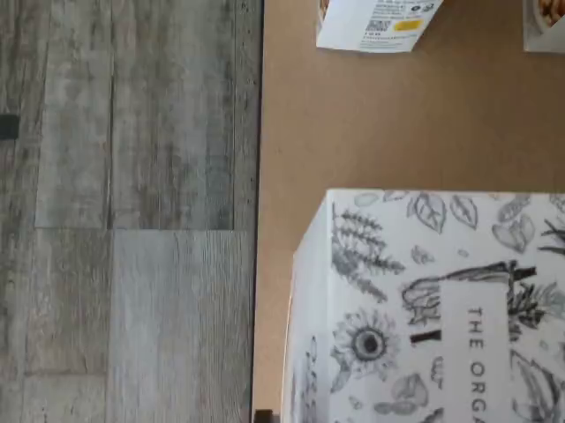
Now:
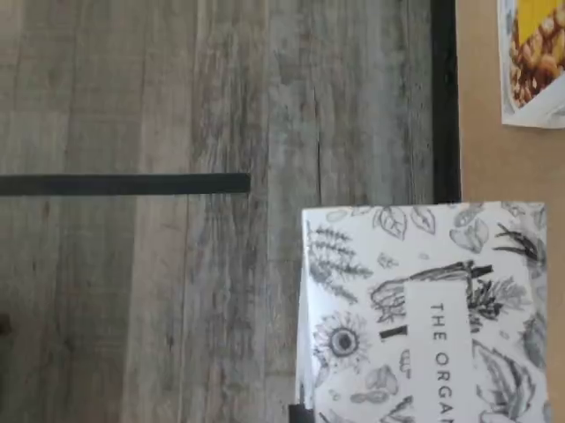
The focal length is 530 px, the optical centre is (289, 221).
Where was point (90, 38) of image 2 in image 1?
out of view
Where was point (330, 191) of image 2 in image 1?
[125, 138]
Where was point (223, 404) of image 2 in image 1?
out of view
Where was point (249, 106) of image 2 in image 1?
[24, 27]
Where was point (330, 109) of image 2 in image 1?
[130, 33]
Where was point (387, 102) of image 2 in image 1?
[206, 26]
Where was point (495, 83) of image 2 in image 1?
out of view
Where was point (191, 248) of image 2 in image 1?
out of view
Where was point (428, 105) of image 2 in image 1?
[258, 31]
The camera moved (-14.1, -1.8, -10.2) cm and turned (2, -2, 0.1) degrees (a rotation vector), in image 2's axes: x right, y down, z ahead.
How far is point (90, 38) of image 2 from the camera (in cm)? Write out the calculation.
In image 1: out of view, so can't triangulate
Depth ≈ 51.2 cm
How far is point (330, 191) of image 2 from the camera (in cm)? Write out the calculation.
In image 1: (125, 138)
Lens distortion: small
Corrected for the turn = (125, 138) rotated by (-2, 2, -0.1) degrees = (146, 158)
Parallax in x = 146 − 330 = -184 px
Pixels from centre = 146 − 289 = -143 px
Depth = (focal length × move right − pixels from centre × move ahead) / parallax = (530 × (-14.1) − (-143) × (-10.2)) / (-184) = (-7473 − 1458.6) / (-184) = -8931.6 / (-184) = 48.5 cm
